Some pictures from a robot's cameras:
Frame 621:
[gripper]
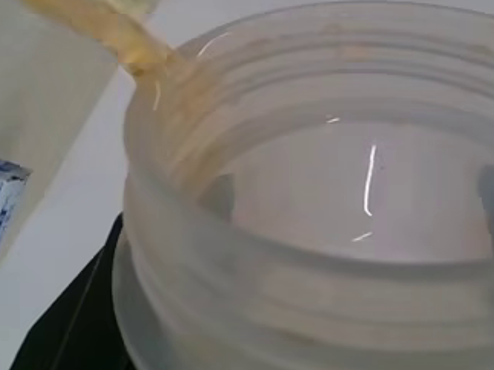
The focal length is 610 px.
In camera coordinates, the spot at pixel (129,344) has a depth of 69 millimeters.
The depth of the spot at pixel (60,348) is 67 millimeters.
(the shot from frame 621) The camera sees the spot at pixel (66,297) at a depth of 72 millimeters.
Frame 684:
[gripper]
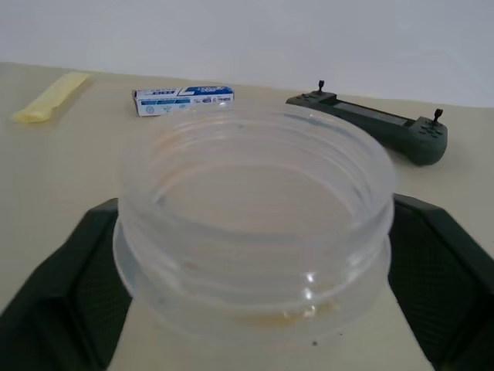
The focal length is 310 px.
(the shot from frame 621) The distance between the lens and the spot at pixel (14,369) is 67 millimeters.
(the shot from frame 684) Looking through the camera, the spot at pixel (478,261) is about 60 millimeters away.
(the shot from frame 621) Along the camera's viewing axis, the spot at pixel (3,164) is 496 millimeters out.
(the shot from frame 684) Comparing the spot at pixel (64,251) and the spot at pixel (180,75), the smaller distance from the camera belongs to the spot at pixel (64,251).
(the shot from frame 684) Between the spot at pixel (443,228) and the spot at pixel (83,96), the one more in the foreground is the spot at pixel (443,228).
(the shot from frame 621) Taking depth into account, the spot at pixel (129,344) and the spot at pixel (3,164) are 463 millimeters apart.
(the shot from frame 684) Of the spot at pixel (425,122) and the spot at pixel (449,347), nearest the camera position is the spot at pixel (449,347).
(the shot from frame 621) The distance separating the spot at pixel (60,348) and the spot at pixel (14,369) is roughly 5 millimeters.
